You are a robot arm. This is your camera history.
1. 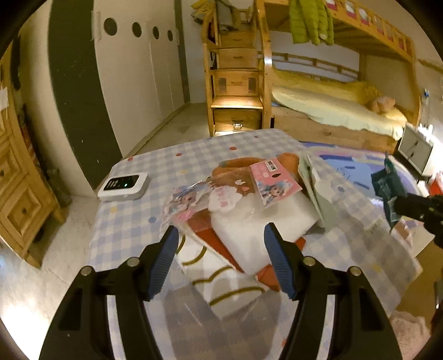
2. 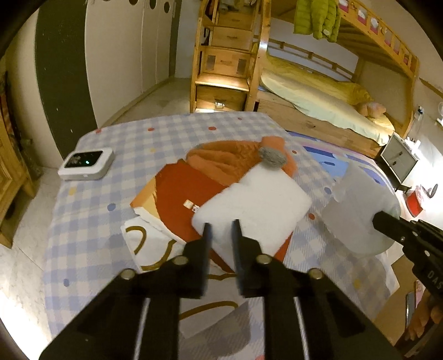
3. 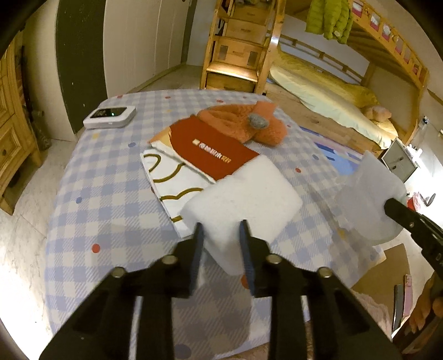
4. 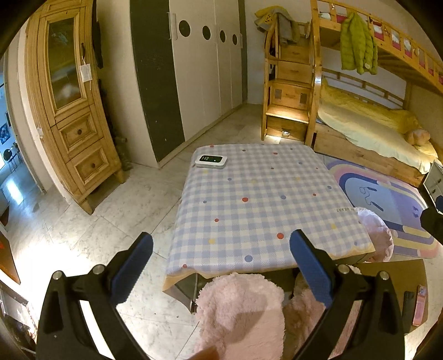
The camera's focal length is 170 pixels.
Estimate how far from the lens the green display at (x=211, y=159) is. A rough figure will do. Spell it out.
fifty-three centimetres
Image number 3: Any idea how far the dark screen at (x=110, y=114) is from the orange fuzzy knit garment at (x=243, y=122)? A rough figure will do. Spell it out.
twenty-two centimetres
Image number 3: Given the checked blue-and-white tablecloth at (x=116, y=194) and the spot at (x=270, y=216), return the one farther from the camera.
the checked blue-and-white tablecloth at (x=116, y=194)
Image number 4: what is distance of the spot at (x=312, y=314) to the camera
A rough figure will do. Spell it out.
twenty-one centimetres
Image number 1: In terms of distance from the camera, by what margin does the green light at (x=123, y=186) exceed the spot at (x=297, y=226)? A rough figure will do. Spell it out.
ten centimetres
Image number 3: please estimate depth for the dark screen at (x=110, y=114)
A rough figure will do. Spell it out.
twenty-three centimetres
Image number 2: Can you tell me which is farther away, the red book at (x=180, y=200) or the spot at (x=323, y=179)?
the spot at (x=323, y=179)
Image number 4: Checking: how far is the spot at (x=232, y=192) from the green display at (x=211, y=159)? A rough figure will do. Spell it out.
fifteen centimetres
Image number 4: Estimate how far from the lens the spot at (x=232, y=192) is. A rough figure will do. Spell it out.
forty-four centimetres
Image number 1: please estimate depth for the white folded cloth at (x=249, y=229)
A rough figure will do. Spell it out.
fifteen centimetres
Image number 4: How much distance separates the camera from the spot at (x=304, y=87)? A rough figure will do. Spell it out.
one hundred thirty-five centimetres
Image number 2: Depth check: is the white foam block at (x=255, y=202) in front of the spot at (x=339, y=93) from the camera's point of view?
yep
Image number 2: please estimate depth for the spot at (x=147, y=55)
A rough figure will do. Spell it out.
one hundred twenty-one centimetres
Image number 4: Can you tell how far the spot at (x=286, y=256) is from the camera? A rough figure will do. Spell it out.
twenty-nine centimetres
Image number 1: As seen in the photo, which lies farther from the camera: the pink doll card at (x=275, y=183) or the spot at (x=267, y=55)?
the spot at (x=267, y=55)
